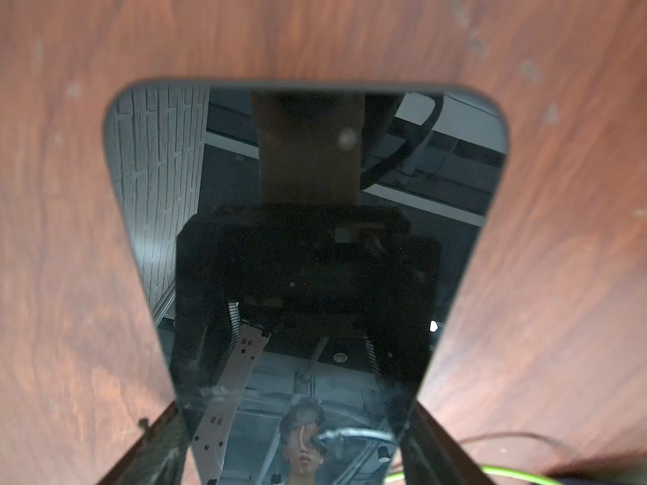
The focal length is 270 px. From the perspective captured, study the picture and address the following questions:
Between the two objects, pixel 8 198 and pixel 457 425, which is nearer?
pixel 8 198

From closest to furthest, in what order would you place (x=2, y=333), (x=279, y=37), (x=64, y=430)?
(x=279, y=37) → (x=2, y=333) → (x=64, y=430)

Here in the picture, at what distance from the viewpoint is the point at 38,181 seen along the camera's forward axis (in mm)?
55

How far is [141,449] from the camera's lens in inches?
2.53

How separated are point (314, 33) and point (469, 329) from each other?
0.08m

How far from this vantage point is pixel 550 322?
0.09m

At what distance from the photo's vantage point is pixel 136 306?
71 millimetres

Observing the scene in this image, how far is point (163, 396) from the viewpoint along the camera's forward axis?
8.7 cm

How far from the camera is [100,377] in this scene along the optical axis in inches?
3.20

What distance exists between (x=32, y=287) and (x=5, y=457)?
0.09 meters

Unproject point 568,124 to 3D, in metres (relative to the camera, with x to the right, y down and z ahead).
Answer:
(0.049, -0.022, 0.062)

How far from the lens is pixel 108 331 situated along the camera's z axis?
0.07 m

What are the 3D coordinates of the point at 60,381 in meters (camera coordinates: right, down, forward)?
(-0.088, 0.043, 0.081)

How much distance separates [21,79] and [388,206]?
0.255ft

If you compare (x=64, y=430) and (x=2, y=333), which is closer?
(x=2, y=333)

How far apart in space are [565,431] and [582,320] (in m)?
0.06

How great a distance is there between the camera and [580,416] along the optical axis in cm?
10.7

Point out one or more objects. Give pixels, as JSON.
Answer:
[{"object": "black phone", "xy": [303, 235]}]
